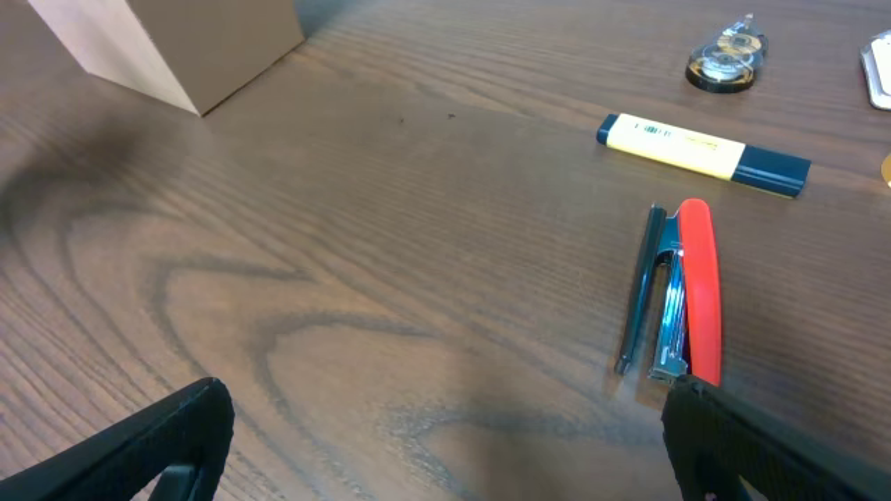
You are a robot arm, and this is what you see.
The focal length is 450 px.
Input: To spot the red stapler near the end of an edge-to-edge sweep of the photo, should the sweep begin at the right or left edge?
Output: Left.
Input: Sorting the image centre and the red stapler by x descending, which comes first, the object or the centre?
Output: The object.
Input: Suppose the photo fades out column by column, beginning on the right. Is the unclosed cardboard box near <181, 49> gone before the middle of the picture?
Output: No.
